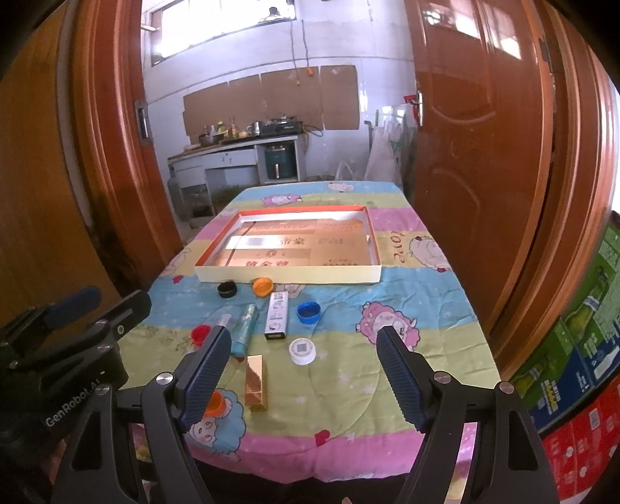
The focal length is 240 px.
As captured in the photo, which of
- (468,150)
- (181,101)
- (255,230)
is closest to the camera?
(255,230)

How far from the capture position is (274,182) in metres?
1.929

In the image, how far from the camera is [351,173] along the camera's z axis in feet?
4.757

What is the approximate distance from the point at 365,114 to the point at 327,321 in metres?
2.212

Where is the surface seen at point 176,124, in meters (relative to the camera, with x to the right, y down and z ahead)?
(-1.435, -1.573, 2.040)

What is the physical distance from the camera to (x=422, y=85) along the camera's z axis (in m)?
0.775

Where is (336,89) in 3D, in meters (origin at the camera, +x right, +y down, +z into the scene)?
(0.283, -1.611, 1.752)

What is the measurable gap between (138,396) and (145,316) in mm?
83

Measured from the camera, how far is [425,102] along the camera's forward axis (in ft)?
2.620

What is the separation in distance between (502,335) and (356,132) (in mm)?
2044

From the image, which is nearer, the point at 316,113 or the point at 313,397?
the point at 313,397

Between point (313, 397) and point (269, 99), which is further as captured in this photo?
point (269, 99)

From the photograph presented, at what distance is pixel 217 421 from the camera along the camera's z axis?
0.196 m

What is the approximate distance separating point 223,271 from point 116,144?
1.019ft

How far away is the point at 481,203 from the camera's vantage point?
56.3cm

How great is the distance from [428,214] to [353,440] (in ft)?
3.534

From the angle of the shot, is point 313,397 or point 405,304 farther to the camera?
point 405,304

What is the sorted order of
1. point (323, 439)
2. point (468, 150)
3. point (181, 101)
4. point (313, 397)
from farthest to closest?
point (181, 101)
point (468, 150)
point (313, 397)
point (323, 439)

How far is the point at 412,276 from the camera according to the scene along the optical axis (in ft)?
1.157

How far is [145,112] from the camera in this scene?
32.7 cm

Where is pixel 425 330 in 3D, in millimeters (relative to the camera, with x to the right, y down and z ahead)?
(151, 81, 268)

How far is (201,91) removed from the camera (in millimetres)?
1822

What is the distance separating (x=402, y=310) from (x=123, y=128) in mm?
548
